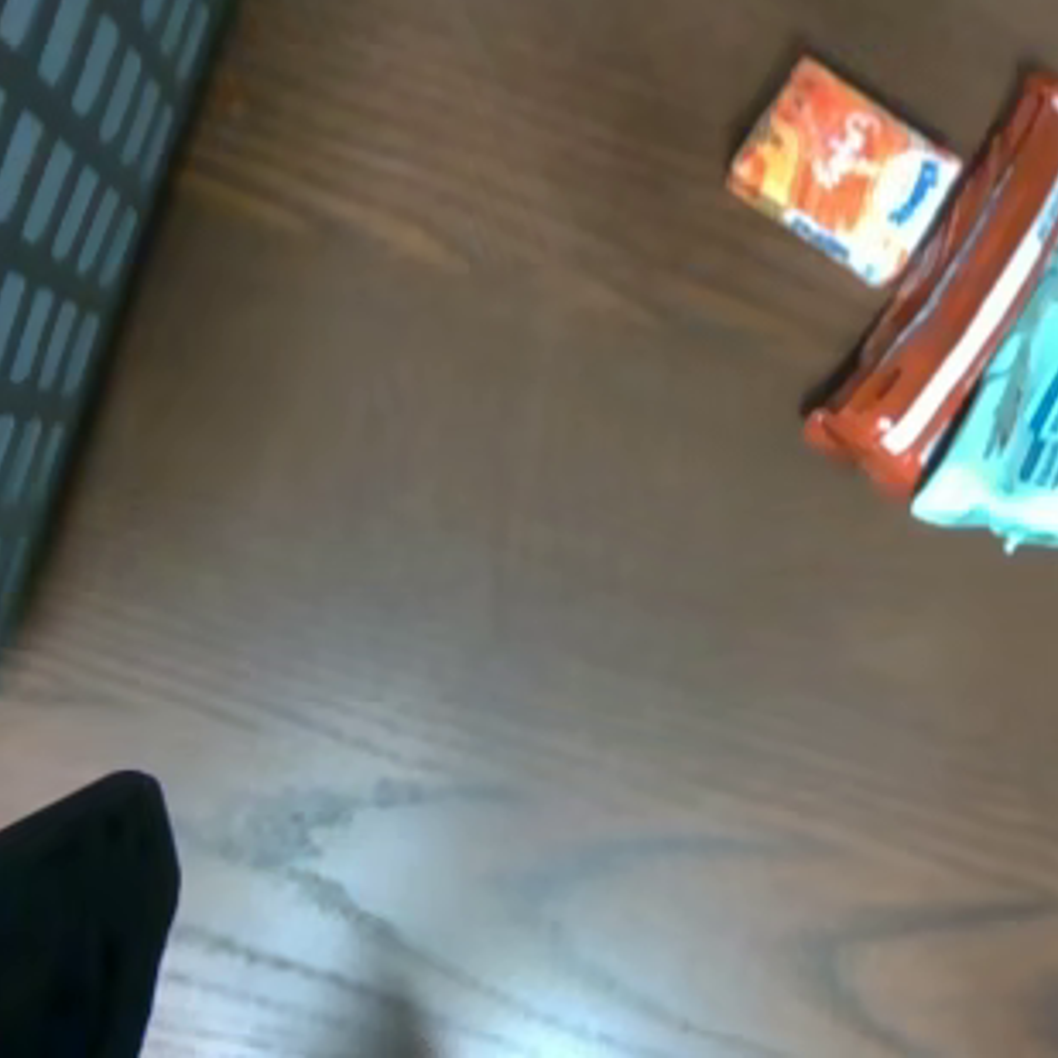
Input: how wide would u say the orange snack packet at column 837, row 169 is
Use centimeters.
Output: 7.4 centimeters
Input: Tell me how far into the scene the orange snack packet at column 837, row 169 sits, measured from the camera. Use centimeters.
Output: 41.4 centimeters
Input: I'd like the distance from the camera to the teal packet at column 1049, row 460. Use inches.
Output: 16.1 inches
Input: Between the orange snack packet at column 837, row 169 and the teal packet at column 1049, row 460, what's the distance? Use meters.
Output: 0.133 meters
